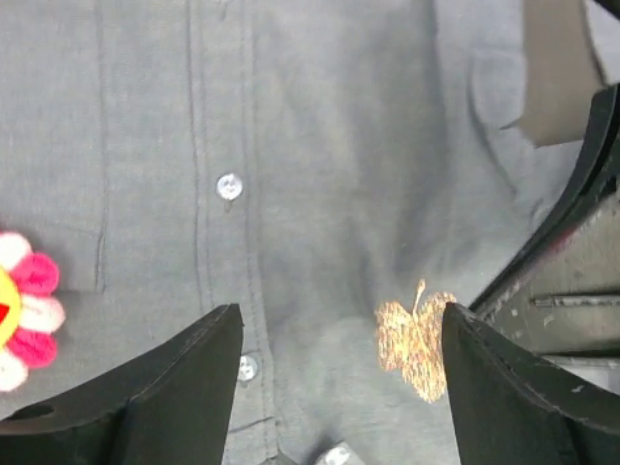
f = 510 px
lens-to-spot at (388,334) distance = 0.20 meters
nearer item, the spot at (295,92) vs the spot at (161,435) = The spot at (161,435)
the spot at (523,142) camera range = 0.31 meters
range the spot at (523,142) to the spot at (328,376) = 0.18 meters
